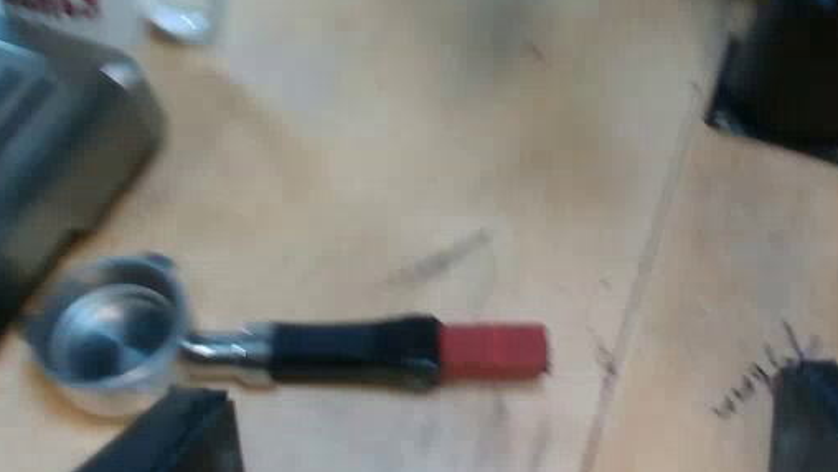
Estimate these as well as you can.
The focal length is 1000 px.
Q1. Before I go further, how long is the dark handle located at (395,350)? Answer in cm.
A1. 6.8

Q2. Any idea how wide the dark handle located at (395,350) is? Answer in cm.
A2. 2.4

